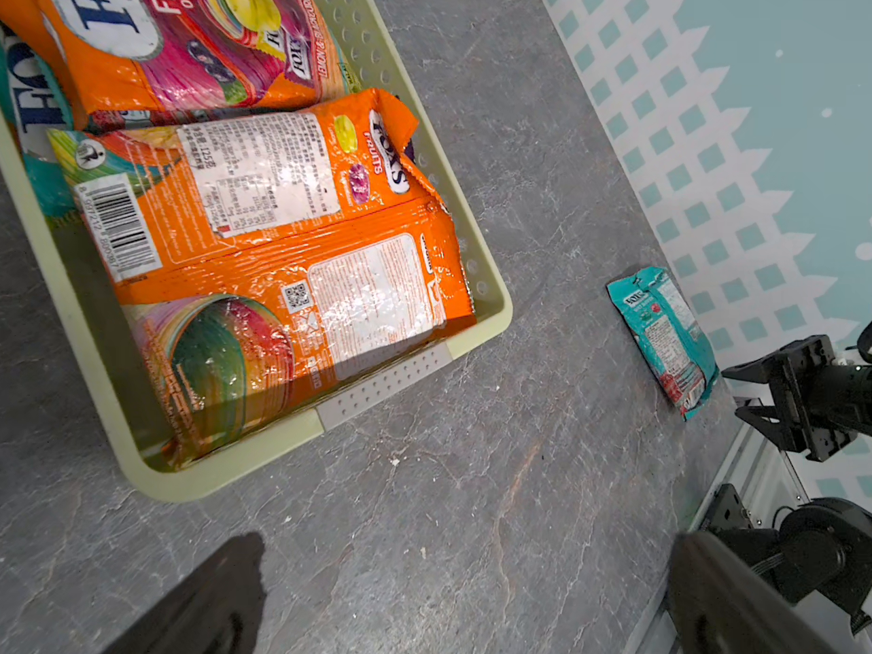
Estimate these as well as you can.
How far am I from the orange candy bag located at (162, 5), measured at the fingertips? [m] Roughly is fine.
0.26 meters

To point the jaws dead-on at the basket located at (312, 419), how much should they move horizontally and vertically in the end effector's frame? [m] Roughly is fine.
0.06 meters left / 0.04 meters down

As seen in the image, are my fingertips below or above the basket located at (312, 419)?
Below

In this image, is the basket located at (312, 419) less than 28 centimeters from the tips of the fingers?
Yes

